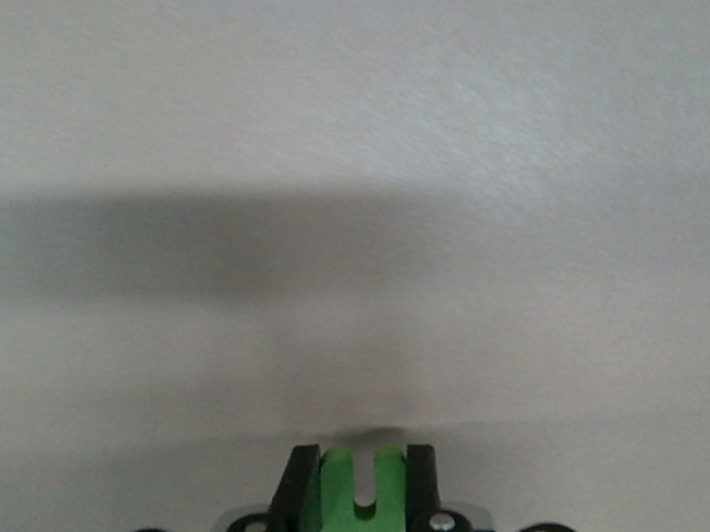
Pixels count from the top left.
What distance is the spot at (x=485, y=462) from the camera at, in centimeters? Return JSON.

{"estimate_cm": 16.8}

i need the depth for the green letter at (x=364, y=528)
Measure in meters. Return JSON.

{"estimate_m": 0.149}

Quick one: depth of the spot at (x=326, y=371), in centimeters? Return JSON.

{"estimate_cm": 16.5}

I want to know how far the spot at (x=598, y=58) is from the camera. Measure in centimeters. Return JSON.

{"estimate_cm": 15.4}

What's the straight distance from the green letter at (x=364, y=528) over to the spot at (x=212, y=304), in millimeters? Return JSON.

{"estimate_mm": 70}

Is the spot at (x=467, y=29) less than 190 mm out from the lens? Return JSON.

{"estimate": true}

